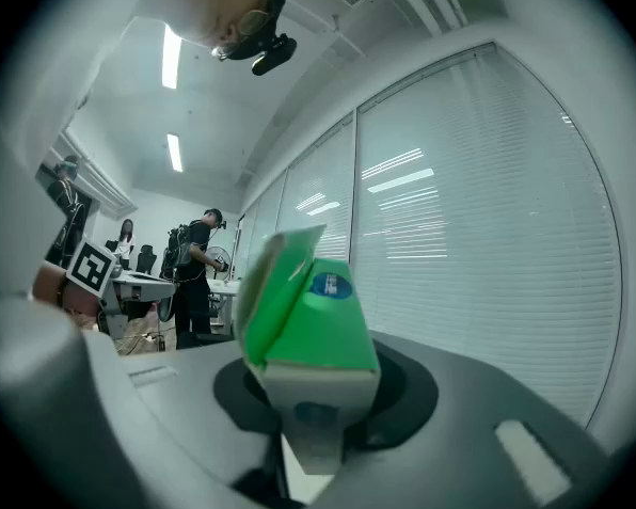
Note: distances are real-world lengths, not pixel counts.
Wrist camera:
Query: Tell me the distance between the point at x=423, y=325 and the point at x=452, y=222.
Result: Roughly 14.7 inches
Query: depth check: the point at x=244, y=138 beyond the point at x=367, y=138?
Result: Yes
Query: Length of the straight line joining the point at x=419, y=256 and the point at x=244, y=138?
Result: Roughly 115.8 inches
